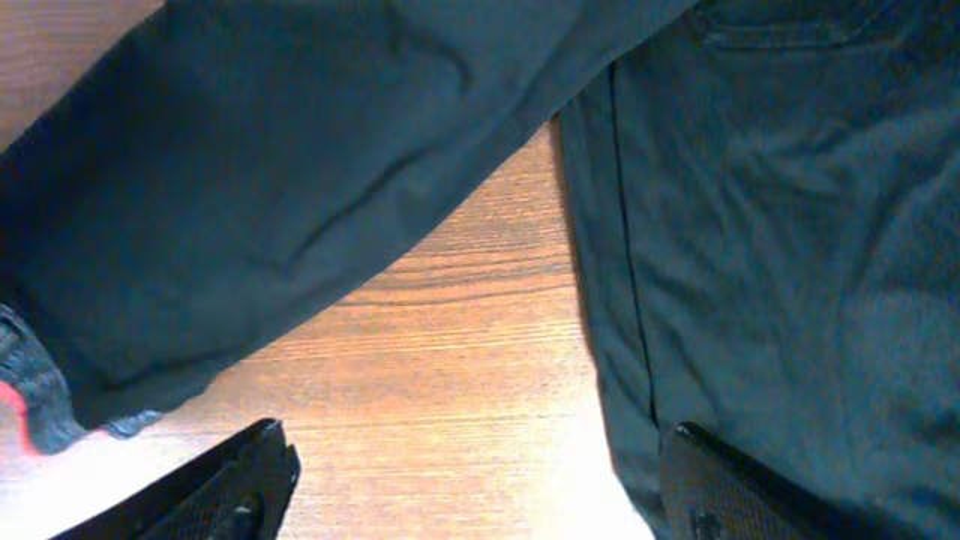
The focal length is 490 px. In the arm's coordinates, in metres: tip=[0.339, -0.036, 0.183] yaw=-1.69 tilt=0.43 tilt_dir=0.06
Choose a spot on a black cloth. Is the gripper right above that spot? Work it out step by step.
Black cloth: at (281, 129)
Going straight down, the gripper lands at: (503, 324)
Gap right in the image ≈ -0.128 m
Gap up in the image ≈ 0.113 m
Image right, in the arm's axes = (cos(yaw), sin(yaw)) = (cos(-1.69), sin(-1.69)) = (-0.119, -0.993)
Image up, in the arm's axes = (-sin(yaw), cos(yaw)) = (0.993, -0.119)
Move = gap right × image right + gap up × image up = -0.128 × (-0.119, -0.993) + 0.113 × (0.993, -0.119) = (0.127, 0.114) m
New position = tip + move = (0.339, -0.036) + (0.127, 0.114) = (0.466, 0.078) m
Distance to move = √(0.127² + 0.114²) = 0.171 m
Lined up (within 0.02 m)? 0.171 ≥ 0.02, so no
